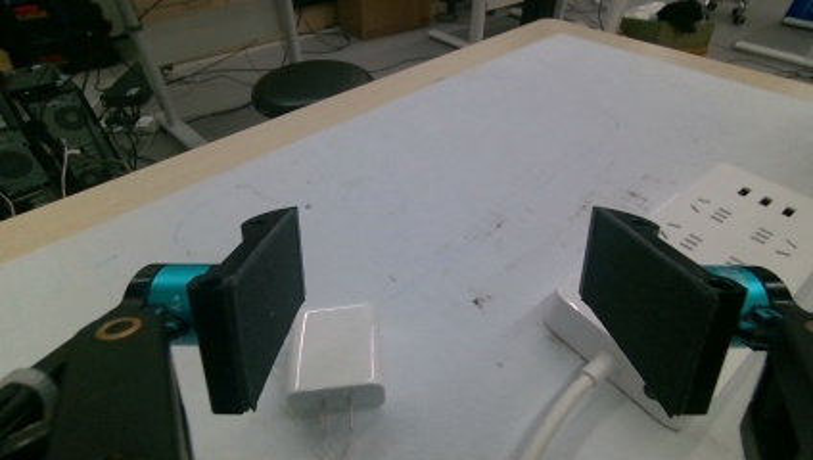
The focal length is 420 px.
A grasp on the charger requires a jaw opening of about 4.4 centimetres.
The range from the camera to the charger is 20.8 centimetres.
